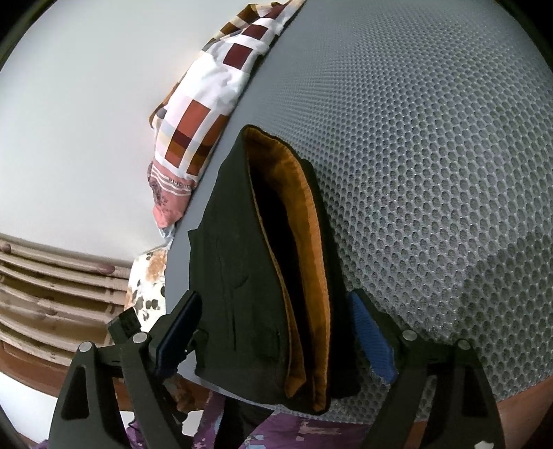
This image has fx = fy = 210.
<question>Need to know if the surface at (127, 268) is further from the camera than the surface at (280, 129). Return a boolean.</question>
<answer>True</answer>
<question>camera to the surface at (451, 240) longer than camera to the surface at (325, 118)? Return a boolean.</question>
<answer>False</answer>
<question>For the surface at (97, 292) and the surface at (255, 94), how much farther from the camera is the first (inches)?</question>
<answer>23.3 in.</answer>
<question>Please verify whether the lens is less than 2 in from the surface at (438, 287). Return a boolean.</question>
<answer>False</answer>
